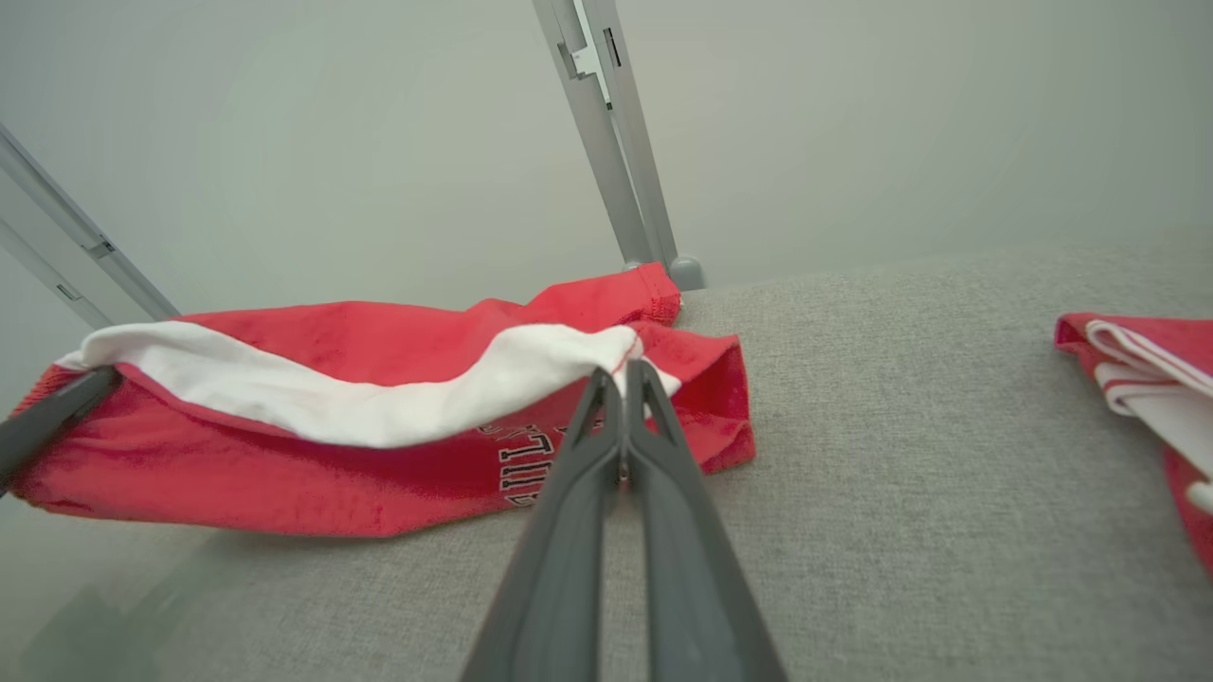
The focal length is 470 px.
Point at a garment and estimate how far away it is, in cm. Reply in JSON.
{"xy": [285, 474], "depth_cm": 19.9}
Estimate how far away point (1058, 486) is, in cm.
13.8
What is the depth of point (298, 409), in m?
0.177
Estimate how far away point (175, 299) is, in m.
0.951
